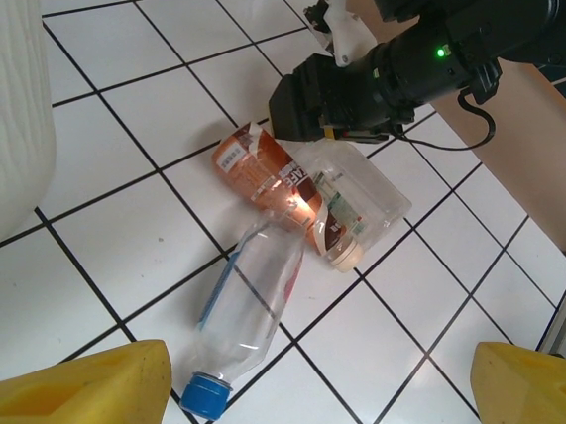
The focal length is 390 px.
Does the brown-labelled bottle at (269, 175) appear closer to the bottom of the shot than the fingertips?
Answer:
no
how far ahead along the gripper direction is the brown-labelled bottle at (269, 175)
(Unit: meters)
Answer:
0.253m
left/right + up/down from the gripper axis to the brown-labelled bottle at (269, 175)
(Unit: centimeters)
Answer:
left 4.3cm / down 4.7cm
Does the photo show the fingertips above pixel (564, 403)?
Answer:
yes
